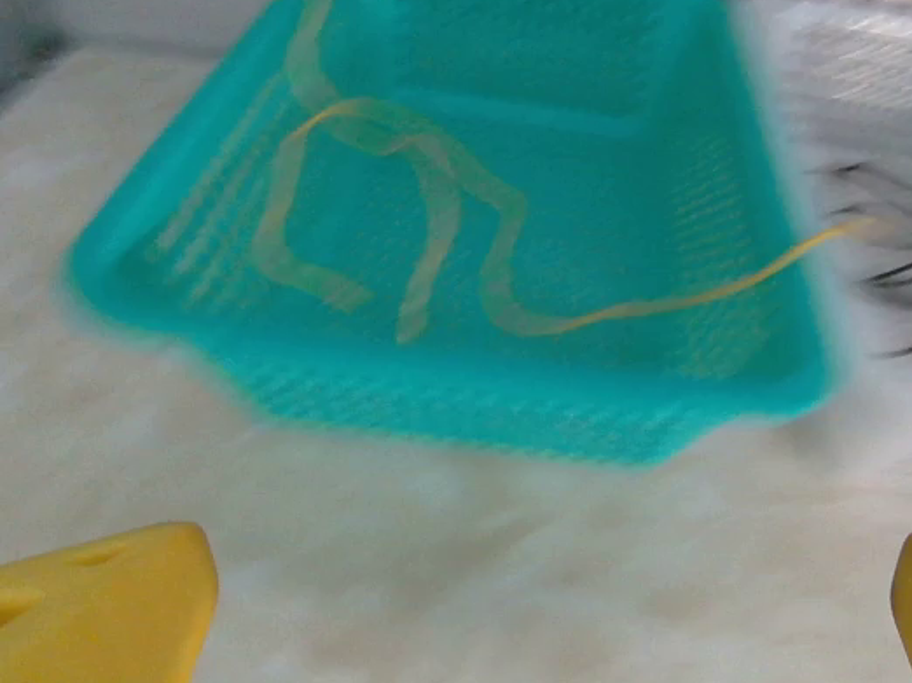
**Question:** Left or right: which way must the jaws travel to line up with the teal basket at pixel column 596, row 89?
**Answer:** That's right.

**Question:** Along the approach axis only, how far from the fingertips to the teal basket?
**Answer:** The teal basket: 43.8 cm.

